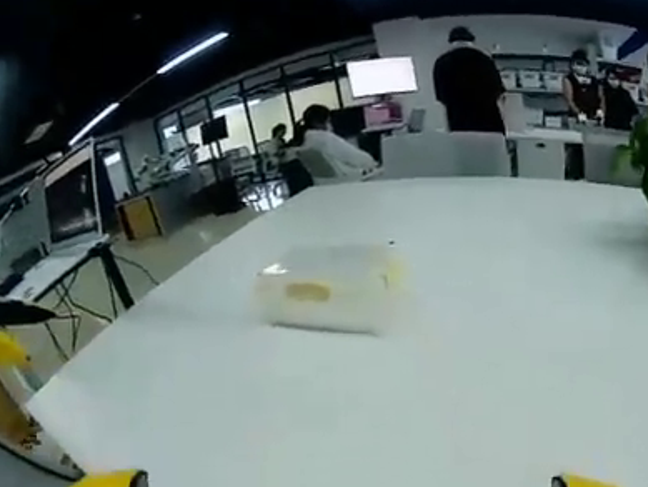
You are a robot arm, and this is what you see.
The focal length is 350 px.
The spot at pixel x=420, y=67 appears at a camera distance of 427.8 cm.
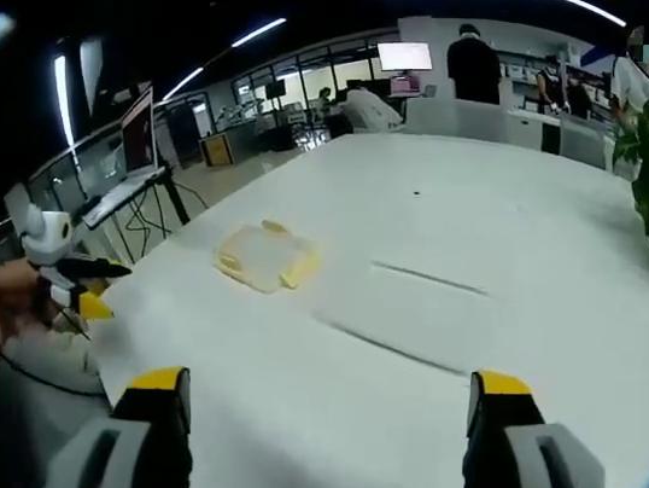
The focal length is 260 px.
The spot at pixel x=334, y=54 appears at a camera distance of 432.3 cm.
